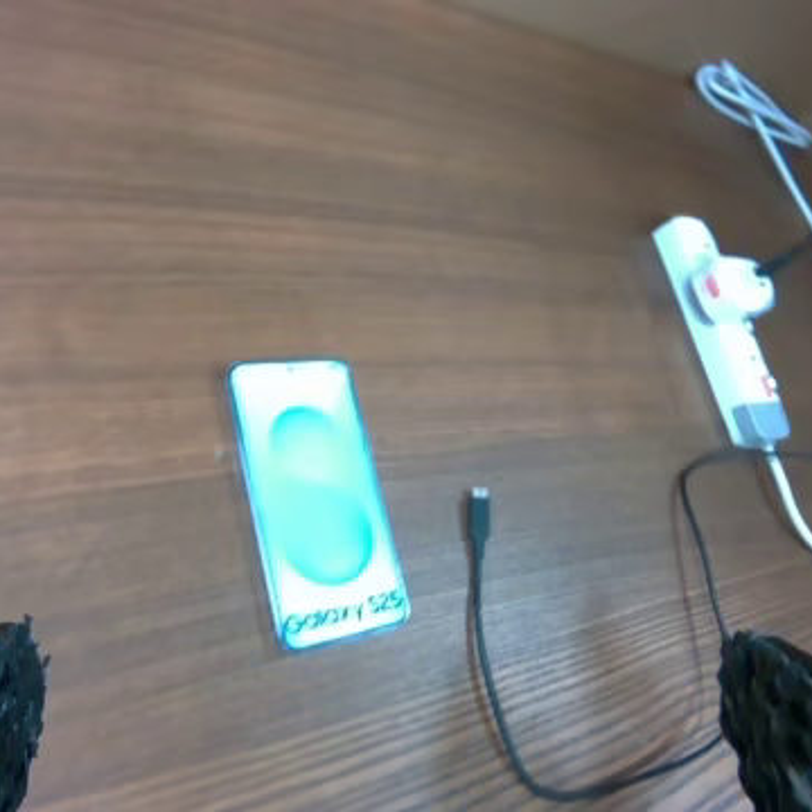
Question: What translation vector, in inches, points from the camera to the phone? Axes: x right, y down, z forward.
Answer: (-1.7, 1.5, 14.7)

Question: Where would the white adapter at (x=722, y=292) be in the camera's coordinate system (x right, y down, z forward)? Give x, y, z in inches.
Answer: (10.3, -3.7, 22.9)

